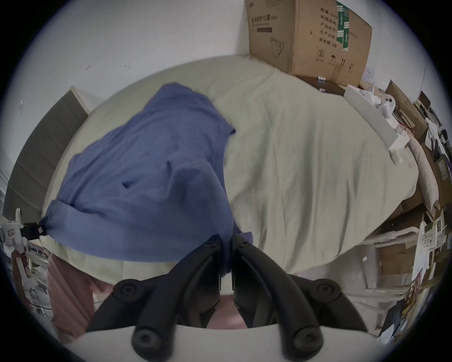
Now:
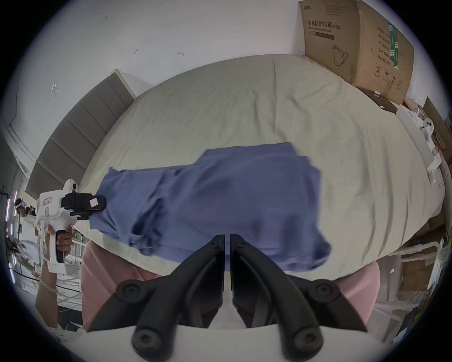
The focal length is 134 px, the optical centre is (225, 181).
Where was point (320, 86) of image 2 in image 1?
[242, 79]
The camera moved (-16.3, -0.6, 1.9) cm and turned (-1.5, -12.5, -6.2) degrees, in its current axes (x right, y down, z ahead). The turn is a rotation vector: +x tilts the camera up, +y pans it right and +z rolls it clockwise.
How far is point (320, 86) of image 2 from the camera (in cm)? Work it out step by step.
Match in image 1: (242, 79)
Lens distortion: too large to triangulate
Depth ≈ 31.3 cm
